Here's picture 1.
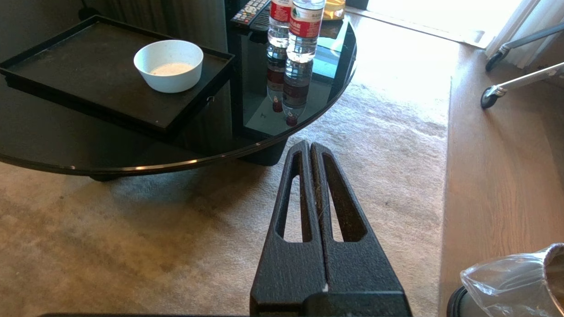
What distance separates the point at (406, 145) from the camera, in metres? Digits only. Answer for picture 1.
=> 1.131
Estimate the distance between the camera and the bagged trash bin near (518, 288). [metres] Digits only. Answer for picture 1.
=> 0.522
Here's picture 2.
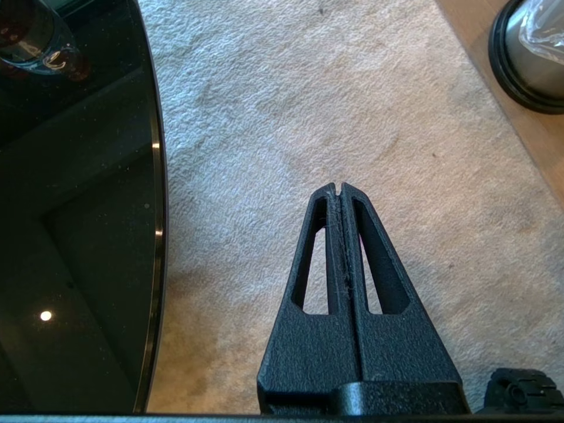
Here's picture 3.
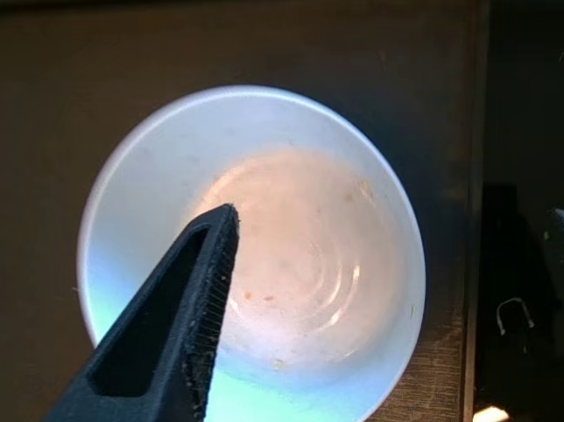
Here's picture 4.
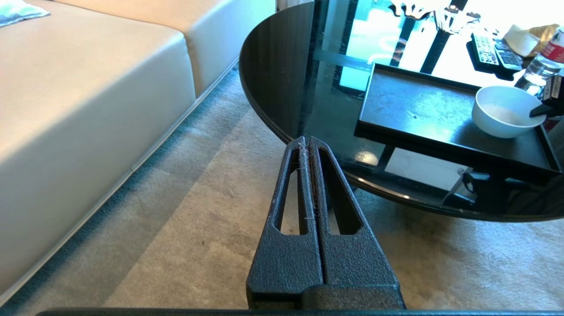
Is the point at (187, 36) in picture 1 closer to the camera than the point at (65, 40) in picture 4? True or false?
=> true
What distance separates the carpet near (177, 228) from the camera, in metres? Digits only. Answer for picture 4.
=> 0.878
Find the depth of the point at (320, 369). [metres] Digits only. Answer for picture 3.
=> 0.223
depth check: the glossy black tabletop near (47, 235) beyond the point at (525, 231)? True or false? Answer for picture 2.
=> false
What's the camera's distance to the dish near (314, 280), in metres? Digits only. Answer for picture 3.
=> 0.229
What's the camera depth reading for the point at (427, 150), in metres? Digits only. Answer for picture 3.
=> 0.212
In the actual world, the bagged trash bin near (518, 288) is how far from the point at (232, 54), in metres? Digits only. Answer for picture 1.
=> 0.709
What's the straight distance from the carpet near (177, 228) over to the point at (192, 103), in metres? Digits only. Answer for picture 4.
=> 0.473
